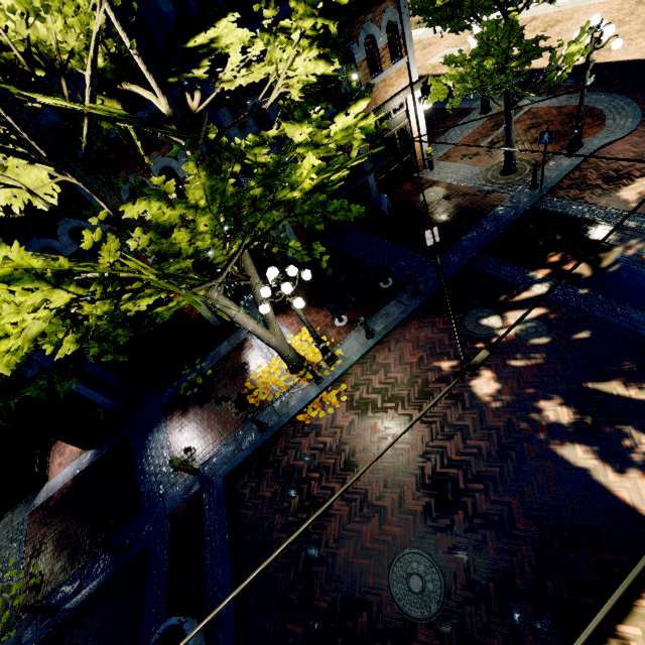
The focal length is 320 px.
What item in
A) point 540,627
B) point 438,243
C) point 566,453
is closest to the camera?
point 540,627

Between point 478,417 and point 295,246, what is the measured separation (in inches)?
214

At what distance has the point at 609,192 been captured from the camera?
9703mm

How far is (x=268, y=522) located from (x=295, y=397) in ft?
10.1

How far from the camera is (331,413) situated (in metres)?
8.60

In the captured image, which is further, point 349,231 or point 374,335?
point 349,231

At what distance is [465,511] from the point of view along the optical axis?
6.19 meters

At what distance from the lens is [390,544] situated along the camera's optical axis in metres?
6.30

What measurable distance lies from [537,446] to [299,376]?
5954 mm

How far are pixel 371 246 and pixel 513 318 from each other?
5736mm

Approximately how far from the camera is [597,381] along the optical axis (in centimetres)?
672

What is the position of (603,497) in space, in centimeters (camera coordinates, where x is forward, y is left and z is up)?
(558, -486, -303)

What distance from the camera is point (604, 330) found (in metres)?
7.31

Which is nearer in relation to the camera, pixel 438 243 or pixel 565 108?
pixel 438 243

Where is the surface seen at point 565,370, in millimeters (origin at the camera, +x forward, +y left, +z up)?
(7082, -5345, -1051)

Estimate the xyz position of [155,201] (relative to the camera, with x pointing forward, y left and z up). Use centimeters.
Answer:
(418, 216, 157)

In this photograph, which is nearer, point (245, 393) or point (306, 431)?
point (306, 431)

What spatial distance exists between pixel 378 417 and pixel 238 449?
394cm

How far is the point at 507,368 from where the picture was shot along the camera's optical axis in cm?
759

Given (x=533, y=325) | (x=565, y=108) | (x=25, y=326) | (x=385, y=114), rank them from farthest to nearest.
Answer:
1. (x=565, y=108)
2. (x=385, y=114)
3. (x=533, y=325)
4. (x=25, y=326)

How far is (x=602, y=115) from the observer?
12.2 metres

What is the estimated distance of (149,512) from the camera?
864 cm

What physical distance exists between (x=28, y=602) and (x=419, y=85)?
20.0 m
